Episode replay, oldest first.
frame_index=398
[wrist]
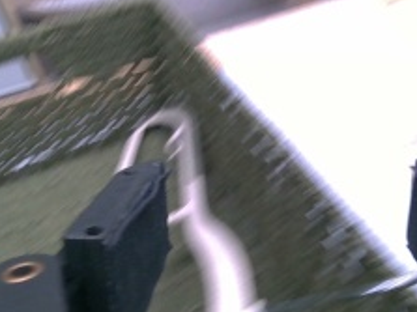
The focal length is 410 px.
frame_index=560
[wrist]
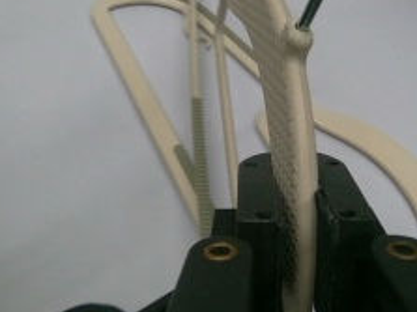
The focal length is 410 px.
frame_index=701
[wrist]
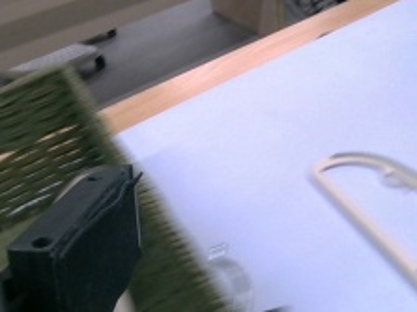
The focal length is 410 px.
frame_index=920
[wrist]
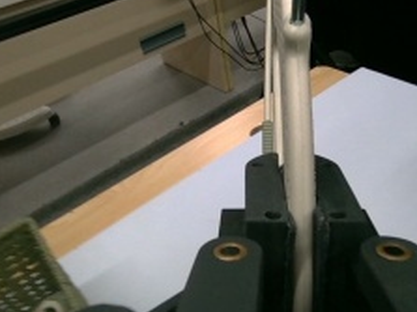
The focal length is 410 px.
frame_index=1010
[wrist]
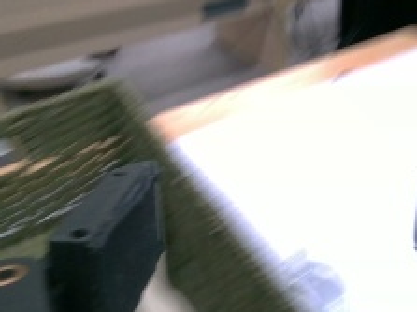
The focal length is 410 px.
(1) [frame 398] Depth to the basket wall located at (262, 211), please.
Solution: Roughly 249 millimetres
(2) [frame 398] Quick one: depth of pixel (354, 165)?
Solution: Roughly 334 millimetres
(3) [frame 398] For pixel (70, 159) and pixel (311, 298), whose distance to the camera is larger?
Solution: Pixel (70, 159)
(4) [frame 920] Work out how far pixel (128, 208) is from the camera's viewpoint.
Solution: Roughly 598 millimetres
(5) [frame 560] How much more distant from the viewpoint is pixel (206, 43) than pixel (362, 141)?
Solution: Roughly 47 millimetres
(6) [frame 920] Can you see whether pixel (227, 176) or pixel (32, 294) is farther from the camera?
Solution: Pixel (227, 176)
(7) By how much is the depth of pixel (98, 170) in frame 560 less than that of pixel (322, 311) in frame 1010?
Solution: 66 millimetres
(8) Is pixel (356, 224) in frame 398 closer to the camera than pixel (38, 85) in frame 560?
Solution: Yes
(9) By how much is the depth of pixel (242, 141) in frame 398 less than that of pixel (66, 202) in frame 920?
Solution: 1307 millimetres
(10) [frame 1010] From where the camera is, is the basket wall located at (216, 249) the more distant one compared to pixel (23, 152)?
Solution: No
